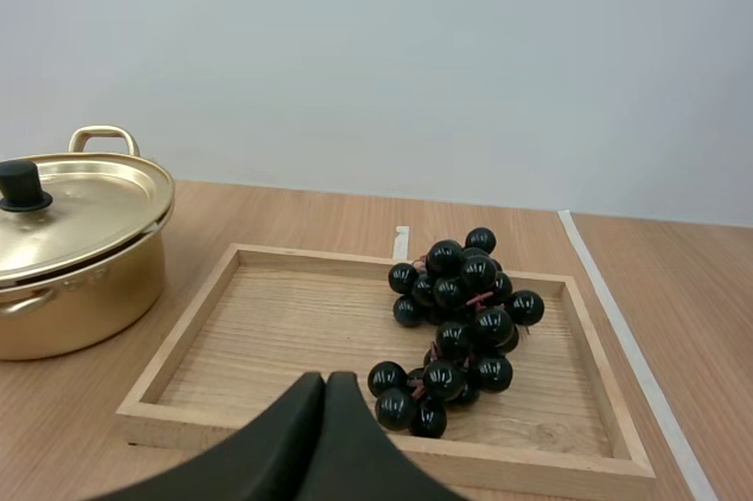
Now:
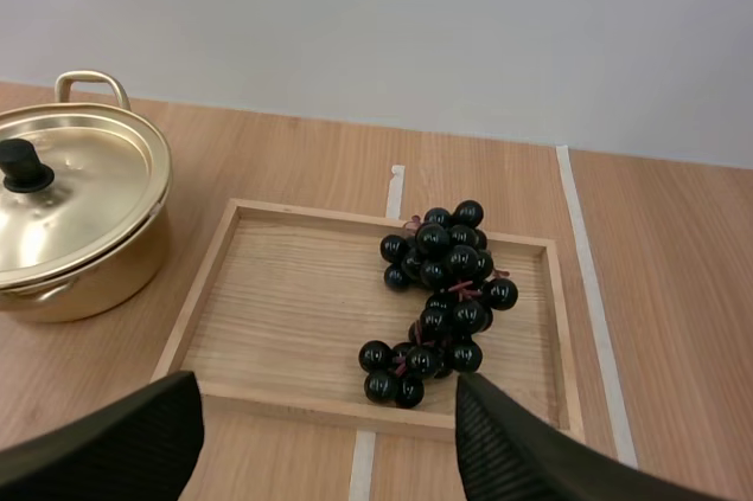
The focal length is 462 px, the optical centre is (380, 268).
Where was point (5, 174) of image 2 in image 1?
[2, 195]
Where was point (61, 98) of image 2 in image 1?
[74, 149]
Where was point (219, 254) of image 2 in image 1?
[215, 291]
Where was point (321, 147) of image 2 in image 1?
[325, 212]
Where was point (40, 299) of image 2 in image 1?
[9, 310]
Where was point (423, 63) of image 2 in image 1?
[423, 132]
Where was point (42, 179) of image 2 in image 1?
[38, 201]
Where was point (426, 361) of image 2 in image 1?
[447, 376]
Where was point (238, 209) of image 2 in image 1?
[239, 252]
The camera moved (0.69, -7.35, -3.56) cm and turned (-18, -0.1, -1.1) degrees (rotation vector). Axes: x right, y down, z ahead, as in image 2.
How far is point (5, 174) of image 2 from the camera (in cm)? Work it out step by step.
Match in image 1: (2, 195)
Lens distortion: small
Without the rotation = (2, 195) rotated by (18, 0.1, 1.1) degrees = (-35, 25)
Shift in y = 25 - 174 = -149 px
Pixels from centre = 25 - 268 = -243 px
Depth = (focal length * move down - pixels from centre * move ahead) / shift = (462 * (-7.35) - (-243) * (-3.56)) / (-149) = (-3395.7 - 865.08) / (-149) = -4260.78 / (-149) = 28.6 cm
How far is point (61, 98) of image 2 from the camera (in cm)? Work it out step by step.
Match in image 1: (74, 149)
Lens distortion: small
Without the rotation = (74, 149) rotated by (18, 0.1, 1.1) degrees = (34, -33)
Shift in y = -33 - 98 = -131 px
Pixels from centre = -33 - 268 = -301 px
Depth = (focal length * move down - pixels from centre * move ahead) / shift = (462 * (-7.35) - (-301) * (-3.56)) / (-131) = (-3395.7 - 1071.56) / (-131) = -4467.26 / (-131) = 34.1 cm
